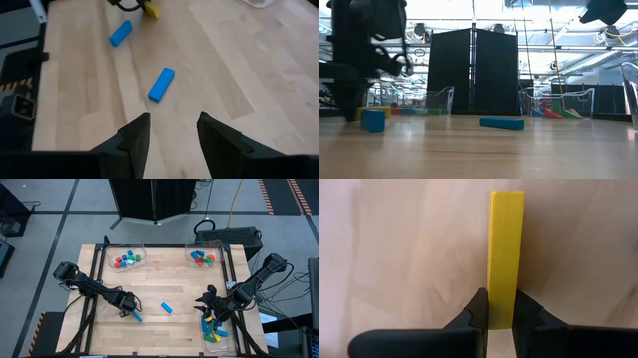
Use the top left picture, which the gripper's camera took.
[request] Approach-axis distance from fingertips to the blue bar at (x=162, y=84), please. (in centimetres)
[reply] Roughly 22 centimetres
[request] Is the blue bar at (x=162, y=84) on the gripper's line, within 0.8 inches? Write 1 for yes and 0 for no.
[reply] 0
